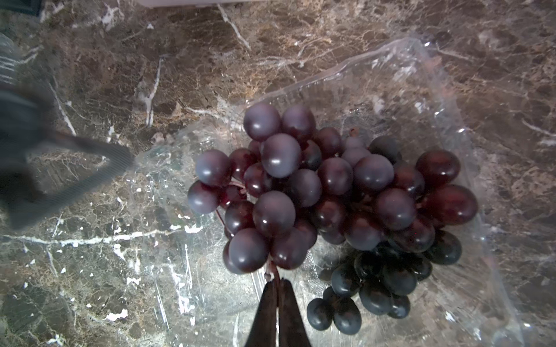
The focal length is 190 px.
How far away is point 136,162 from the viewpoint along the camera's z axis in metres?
0.223

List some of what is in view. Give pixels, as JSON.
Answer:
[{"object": "clear container", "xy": [427, 78]}]

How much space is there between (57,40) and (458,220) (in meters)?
0.454

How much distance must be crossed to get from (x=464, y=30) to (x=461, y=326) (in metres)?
0.219

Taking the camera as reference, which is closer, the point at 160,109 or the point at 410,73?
the point at 410,73

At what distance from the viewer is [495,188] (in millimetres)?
149

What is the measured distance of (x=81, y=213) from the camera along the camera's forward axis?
0.238 meters

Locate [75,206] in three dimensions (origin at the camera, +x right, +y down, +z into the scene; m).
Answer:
(-0.247, 0.032, 0.241)

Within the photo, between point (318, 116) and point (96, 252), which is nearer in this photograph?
point (318, 116)

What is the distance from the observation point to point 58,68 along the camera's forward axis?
0.834 feet

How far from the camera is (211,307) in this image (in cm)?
19.6

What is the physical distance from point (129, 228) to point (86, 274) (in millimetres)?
83

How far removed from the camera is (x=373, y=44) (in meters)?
0.172

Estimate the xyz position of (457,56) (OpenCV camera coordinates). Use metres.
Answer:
(0.149, -0.093, 0.158)

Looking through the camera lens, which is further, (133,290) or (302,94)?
(133,290)

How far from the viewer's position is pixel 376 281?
0.129 m

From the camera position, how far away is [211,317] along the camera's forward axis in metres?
0.196

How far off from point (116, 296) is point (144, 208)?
10.1cm
